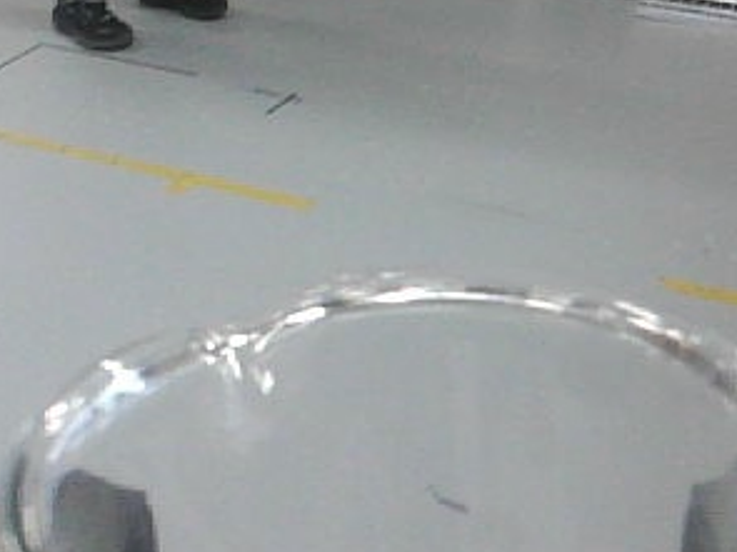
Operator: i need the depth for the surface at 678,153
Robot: 261.1 centimetres
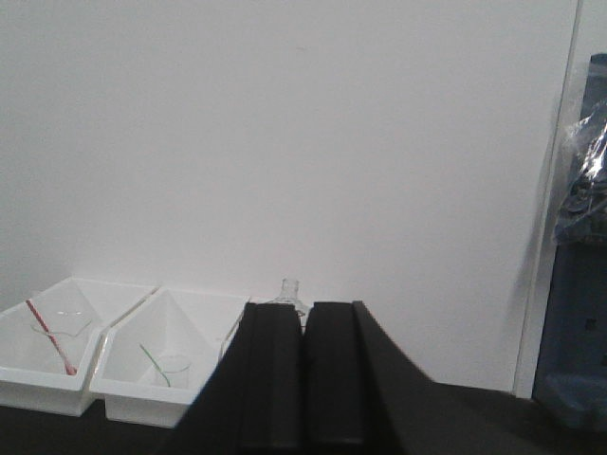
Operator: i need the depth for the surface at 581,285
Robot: 71.2 centimetres
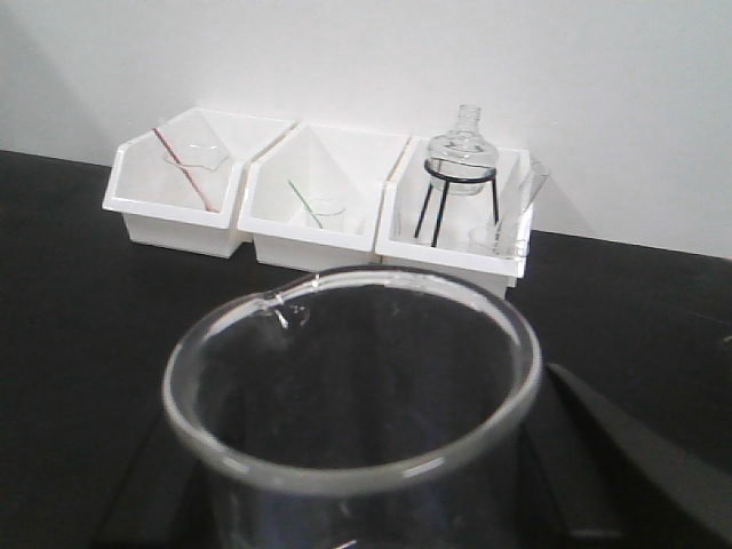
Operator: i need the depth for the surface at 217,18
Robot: 75.3 centimetres
